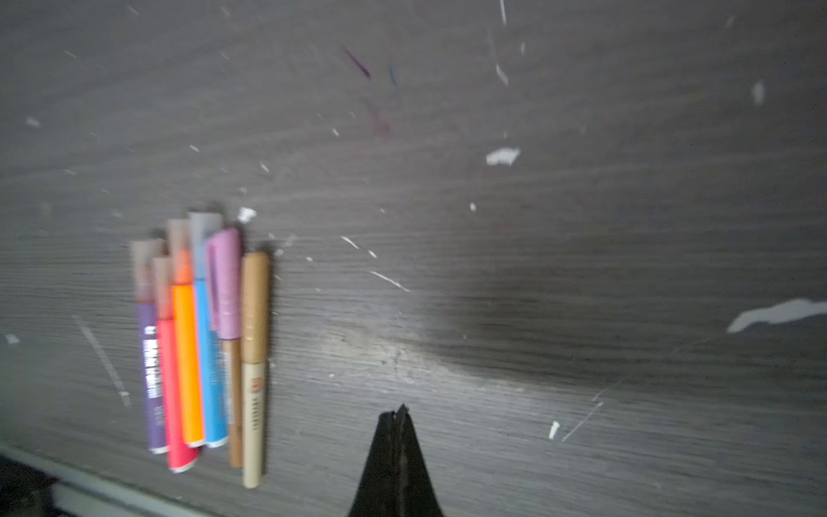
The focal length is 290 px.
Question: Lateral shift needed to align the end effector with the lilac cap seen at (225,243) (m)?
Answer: To be in line with the lilac cap seen at (225,243), the fingertips should slide 0.090 metres to the left.

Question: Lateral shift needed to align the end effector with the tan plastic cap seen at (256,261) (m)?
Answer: To be in line with the tan plastic cap seen at (256,261), the fingertips should slide 0.073 metres to the left.

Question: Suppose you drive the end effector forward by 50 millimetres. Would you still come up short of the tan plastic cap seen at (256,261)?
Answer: yep

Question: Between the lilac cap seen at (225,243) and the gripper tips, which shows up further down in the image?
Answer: The gripper tips are further down in the image.

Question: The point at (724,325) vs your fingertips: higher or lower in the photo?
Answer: In the photo, the point at (724,325) appears higher than the fingertips.

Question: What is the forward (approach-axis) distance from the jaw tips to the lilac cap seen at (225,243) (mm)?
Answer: In the gripper's forward direction, the gap from the tips to the lilac cap seen at (225,243) measures 83 millimetres.

